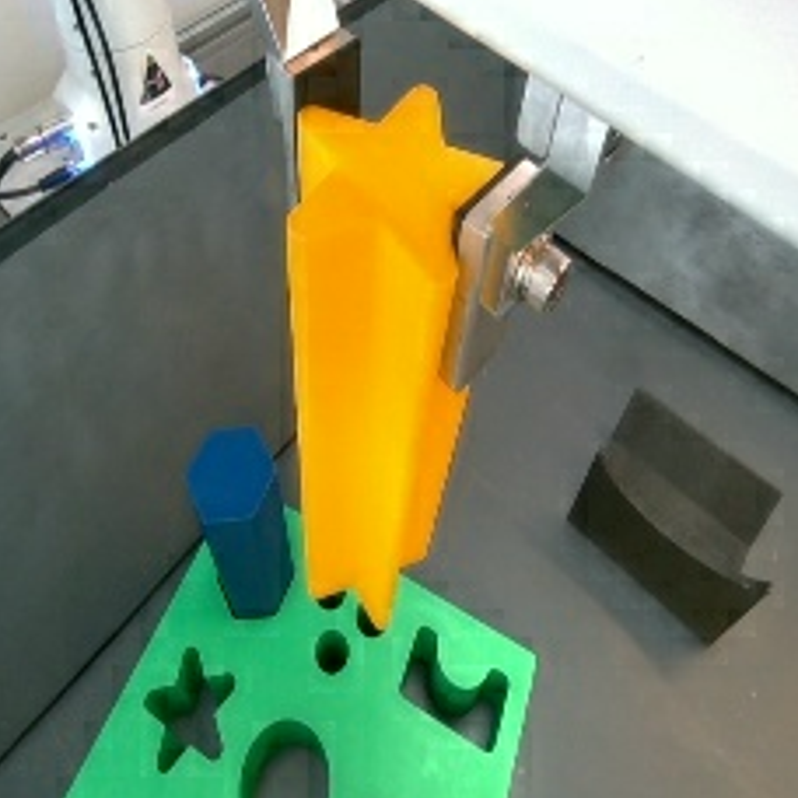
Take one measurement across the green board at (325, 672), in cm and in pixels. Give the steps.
True size ≈ 25.5 cm
Edge pixels: (134, 672), (533, 672)
Apparent size = 533 − 134 = 399 px
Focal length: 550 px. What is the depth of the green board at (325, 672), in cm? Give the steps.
Distance = focal length × true size / apparent size = 550 × 25.5 / 399 = 35.2 cm
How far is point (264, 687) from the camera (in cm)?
34.5
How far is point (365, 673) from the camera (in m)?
0.349
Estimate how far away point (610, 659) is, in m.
0.400
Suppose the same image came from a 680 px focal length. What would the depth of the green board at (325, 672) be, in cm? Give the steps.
Distance = focal length × true size / apparent size = 680 × 25.5 / 399 = 43.5 cm
